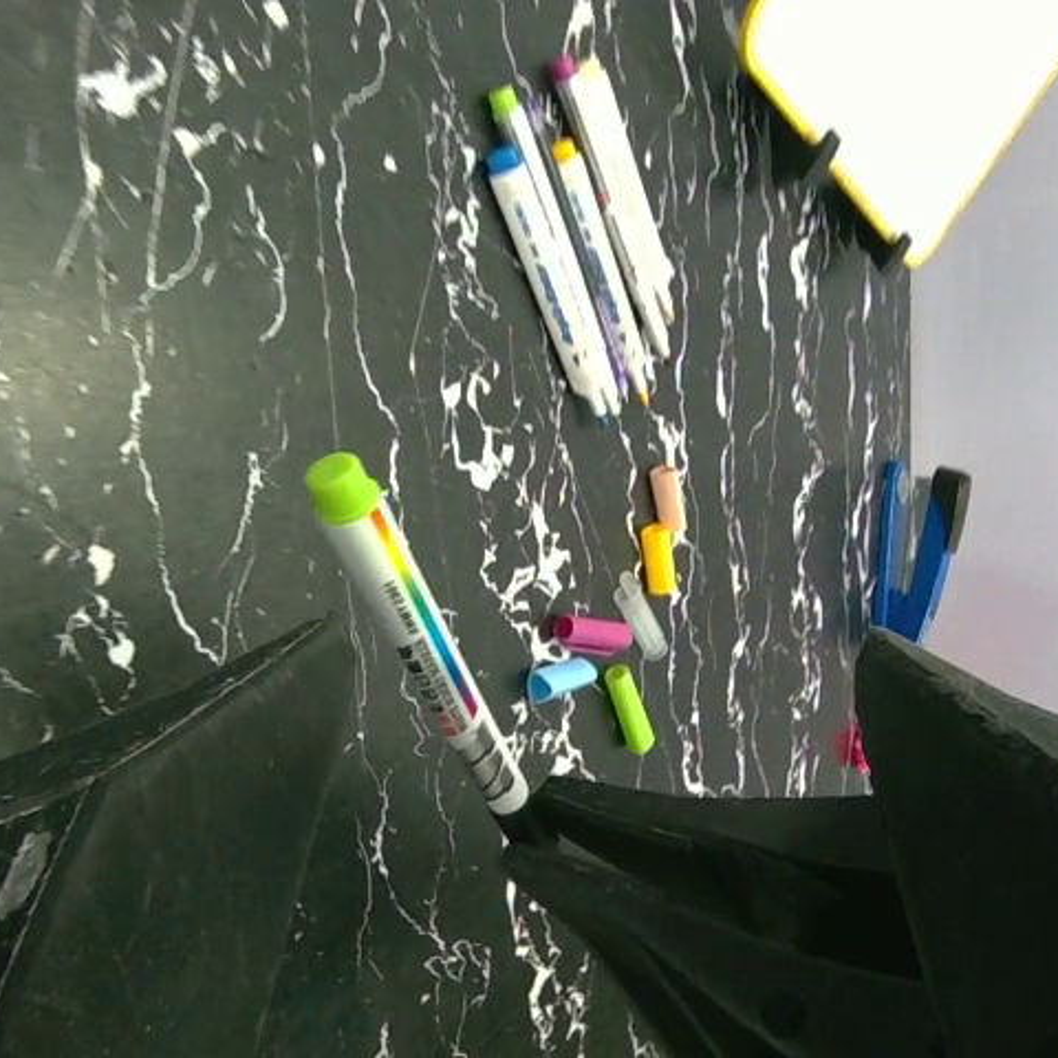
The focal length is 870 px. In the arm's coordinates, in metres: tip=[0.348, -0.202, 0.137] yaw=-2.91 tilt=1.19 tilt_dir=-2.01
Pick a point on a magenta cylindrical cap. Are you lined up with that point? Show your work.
Magenta cylindrical cap: pixel (583, 633)
Going straight down, the gripper lands at: (189, 592)
Error right in the image ≈ 0.155 m
Error up in the image ≈ -0.032 m
Image right, in the arm's axes = (cos(yaw), sin(yaw)) = (cos(-2.91), sin(-2.91)) = (-0.973, -0.230)
Image up, in the arm's axes = (-sin(yaw), cos(yaw)) = (0.230, -0.973)
Move = error right × image right + error up × image up = 0.155 × (-0.973, -0.230) + (-0.032) × (0.230, -0.973) = (-0.158, -0.005) m
New position = tip + move = (0.348, -0.202) + (-0.158, -0.005) = (0.190, -0.207) m
Distance to move = √((-0.158)² + (-0.005)²) = 0.158 m
Lined up (within 0.02 m)? 0.158 ≥ 0.02, so no
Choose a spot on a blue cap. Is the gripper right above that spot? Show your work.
Blue cap: pixel (503, 159)
Going straight down, the gripper lands at: (189, 592)
Error right in the image ≈ 0.109 m
Error up in the image ≈ 0.138 m
Image right, in the arm's axes = (cos(yaw), sin(yaw)) = (cos(-2.91), sin(-2.91)) = (-0.973, -0.230)
Image up, in the arm's axes = (-sin(yaw), cos(yaw)) = (0.230, -0.973)
Move = error right × image right + error up × image up = 0.109 × (-0.973, -0.230) + 0.138 × (0.230, -0.973) = (-0.074, -0.159) m
New position = tip + move = (0.348, -0.202) + (-0.074, -0.159) = (0.274, -0.361) m
Distance to move = √((-0.074)² + (-0.159)²) = 0.175 m
Lined up (within 0.02 m)? 0.175 ≥ 0.02, so no
